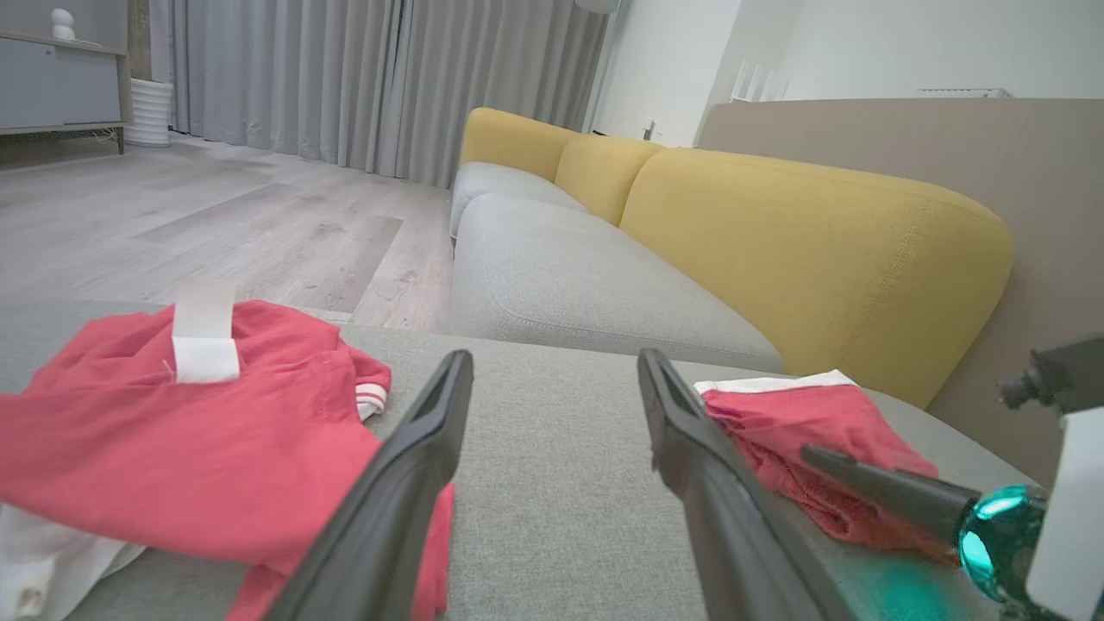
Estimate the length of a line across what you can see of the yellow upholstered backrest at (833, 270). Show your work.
Physical size ≈ 109.2 cm
Opposite edges: (623, 216), (990, 312)
Apparent size = √((990 - 623)² + (312 - 216)²) = 379 px
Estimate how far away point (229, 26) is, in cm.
264.1
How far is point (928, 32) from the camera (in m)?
1.164
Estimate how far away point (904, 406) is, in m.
0.602
